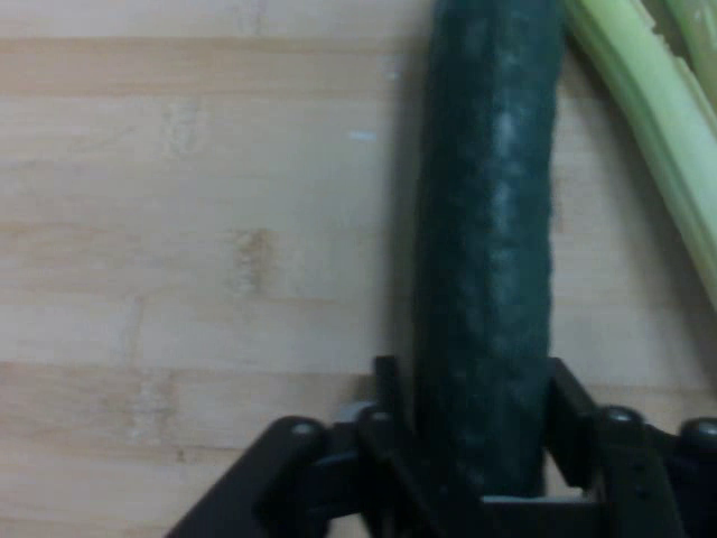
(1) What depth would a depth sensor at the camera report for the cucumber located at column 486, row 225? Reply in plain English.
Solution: Close to 16.4 centimetres.
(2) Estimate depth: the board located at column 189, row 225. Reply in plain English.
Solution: Somewhere near 22.5 centimetres.
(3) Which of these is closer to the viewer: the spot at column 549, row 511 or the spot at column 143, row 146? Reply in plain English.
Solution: The spot at column 549, row 511, I think.
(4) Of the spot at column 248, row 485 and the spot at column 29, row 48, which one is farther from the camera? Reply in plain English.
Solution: That would be the spot at column 29, row 48.
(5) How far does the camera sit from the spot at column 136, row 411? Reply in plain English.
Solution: Its depth is about 21.4 centimetres.
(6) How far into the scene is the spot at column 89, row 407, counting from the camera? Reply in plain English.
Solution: I'd say 21.5 centimetres.
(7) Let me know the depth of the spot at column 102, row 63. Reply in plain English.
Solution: Estimated at 24.0 centimetres.
